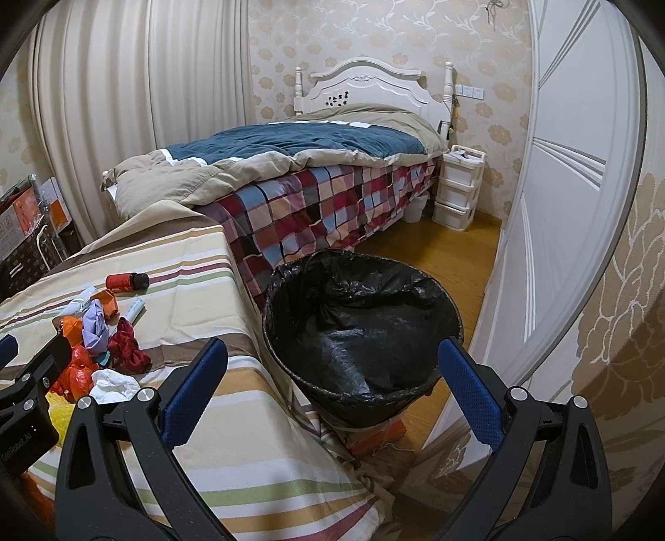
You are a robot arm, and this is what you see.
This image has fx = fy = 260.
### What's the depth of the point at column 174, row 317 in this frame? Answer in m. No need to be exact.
Maybe 0.23 meters.

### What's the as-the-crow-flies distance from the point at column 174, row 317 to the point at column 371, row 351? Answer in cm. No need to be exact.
Just about 30 centimeters.

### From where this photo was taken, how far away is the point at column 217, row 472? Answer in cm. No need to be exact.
I'd say 12 centimeters.

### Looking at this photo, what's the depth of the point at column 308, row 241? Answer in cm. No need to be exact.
Around 80 centimeters.

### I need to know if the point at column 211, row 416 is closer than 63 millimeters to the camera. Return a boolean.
false

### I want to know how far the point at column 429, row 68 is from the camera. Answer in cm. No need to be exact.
That's 142 centimeters.

